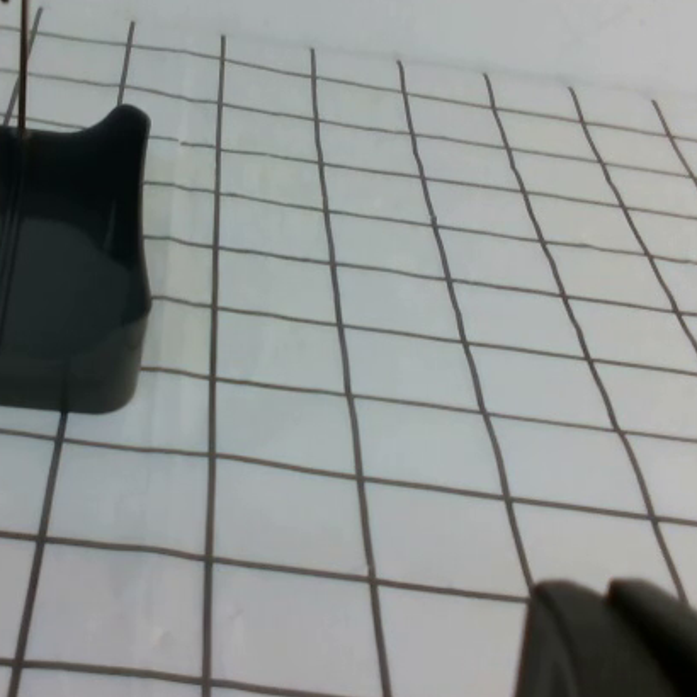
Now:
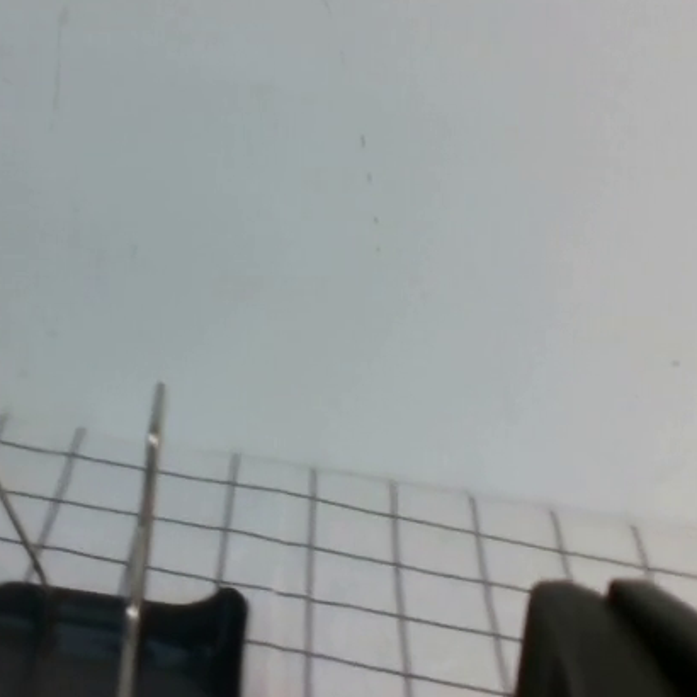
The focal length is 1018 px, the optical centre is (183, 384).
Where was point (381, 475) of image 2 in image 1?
[300, 39]
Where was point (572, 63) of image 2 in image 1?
out of view
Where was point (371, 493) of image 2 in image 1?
[288, 56]
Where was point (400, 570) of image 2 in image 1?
[319, 124]
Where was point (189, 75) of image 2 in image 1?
out of view
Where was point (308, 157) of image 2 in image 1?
out of view
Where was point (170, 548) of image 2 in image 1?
[58, 101]
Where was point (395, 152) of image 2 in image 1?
out of view
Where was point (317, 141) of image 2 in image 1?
out of view
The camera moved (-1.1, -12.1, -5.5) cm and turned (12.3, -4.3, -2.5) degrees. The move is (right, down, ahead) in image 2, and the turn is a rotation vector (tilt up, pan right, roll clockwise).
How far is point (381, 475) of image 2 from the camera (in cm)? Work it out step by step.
In image 1: (300, 39)
Lens distortion: small
Corrected for the turn = (300, 39) rotated by (-12.3, 4.3, 2.5) degrees = (381, 274)
Shift in y = 274 − 475 = -201 px
Pixels from centre = 274 − 384 = -110 px
Depth = (focal length × move down − pixels from centre × move ahead) ÷ shift = (1018 × (-12.1) − (-110) × (-5.5)) ÷ (-201) = (-12317.8 − 605) ÷ (-201) = -12922.8 ÷ (-201) = 64.3 cm
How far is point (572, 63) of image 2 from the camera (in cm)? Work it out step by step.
In image 1: out of view, so can't triangulate
Estimated depth ≈ 51.0 cm
